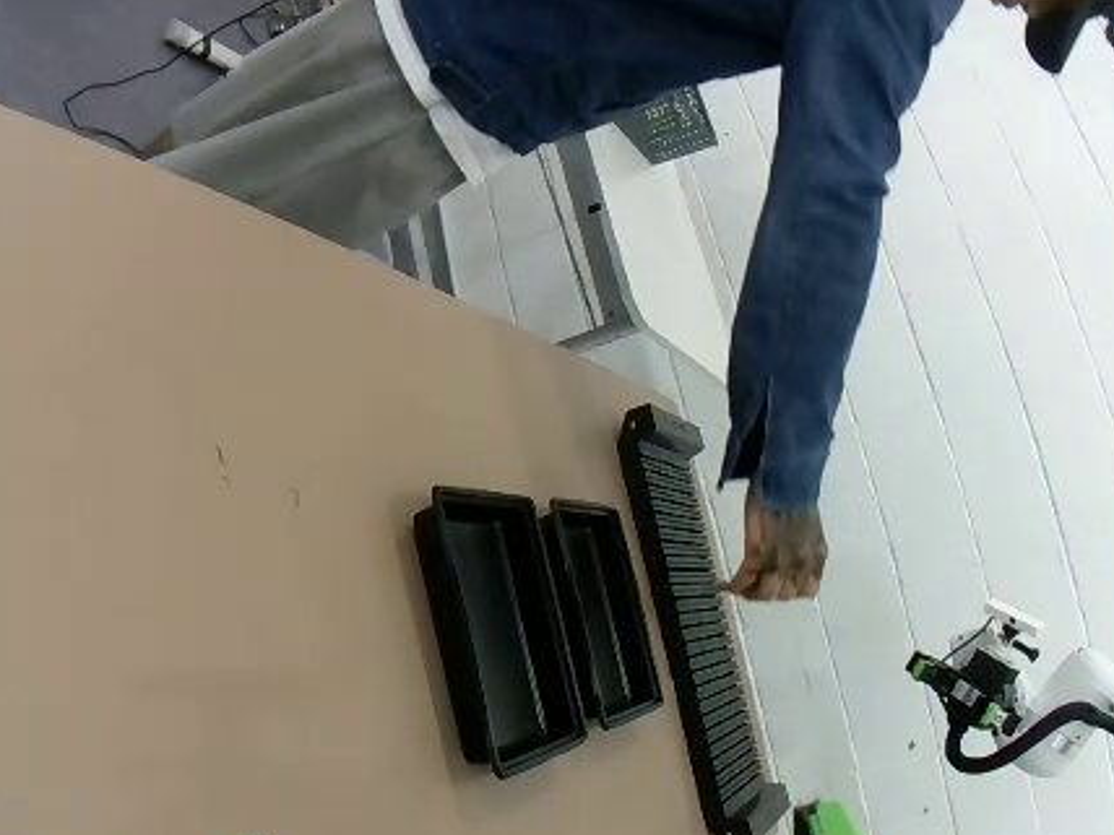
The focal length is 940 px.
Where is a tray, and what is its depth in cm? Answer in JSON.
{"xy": [498, 727], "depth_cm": 62.5}
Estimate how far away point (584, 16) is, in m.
0.81
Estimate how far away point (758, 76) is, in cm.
215.7
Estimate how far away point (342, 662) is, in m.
0.50
